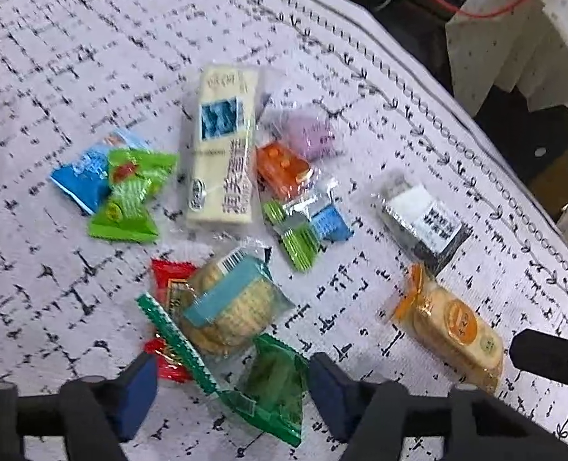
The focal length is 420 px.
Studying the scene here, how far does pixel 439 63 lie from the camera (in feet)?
2.438

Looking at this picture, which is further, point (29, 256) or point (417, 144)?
point (417, 144)

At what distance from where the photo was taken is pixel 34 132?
0.870ft

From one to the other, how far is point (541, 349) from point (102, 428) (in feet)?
0.511

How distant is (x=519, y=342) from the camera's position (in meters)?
0.151

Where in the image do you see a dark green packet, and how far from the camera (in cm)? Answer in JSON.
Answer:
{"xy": [273, 393], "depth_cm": 19.4}

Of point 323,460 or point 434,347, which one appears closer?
point 323,460

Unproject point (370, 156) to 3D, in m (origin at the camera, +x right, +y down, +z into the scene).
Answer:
(0.072, -0.061, 0.336)

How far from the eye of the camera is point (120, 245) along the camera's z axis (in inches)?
9.46

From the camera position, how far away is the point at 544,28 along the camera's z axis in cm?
57.4

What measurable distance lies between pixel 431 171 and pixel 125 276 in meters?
0.263

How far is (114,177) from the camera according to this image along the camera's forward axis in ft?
0.786

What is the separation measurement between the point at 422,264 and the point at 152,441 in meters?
0.211

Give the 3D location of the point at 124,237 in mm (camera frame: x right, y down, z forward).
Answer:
(-94, 4, 234)

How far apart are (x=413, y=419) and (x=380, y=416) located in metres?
0.011

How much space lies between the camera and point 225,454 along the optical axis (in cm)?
19.9

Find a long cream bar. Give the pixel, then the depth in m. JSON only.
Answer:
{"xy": [223, 146], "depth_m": 0.247}

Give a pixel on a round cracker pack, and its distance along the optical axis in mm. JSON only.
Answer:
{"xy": [232, 304], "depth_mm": 211}

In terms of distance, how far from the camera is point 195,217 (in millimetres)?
239

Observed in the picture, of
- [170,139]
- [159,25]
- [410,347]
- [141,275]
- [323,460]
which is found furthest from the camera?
[159,25]
